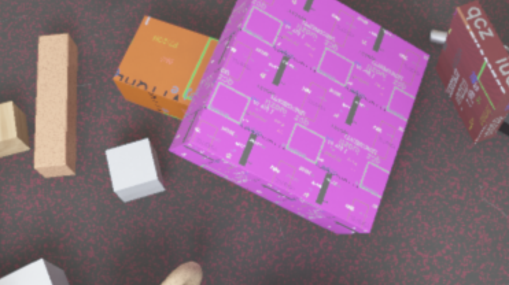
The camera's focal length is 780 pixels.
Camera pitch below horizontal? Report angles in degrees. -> approx. 71 deg
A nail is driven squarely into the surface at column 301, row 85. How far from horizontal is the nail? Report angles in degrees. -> approx. 62 deg
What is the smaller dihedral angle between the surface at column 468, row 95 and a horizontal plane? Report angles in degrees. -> approx. 90 deg
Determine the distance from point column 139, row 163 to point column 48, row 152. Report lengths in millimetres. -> approx. 68 millimeters
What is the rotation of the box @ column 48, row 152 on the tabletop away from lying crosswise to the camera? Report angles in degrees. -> approx. 85 deg
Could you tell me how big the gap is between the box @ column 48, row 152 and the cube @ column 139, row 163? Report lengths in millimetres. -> approx. 30 millimeters
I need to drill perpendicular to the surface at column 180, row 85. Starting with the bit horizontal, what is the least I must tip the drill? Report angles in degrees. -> approx. 90 deg
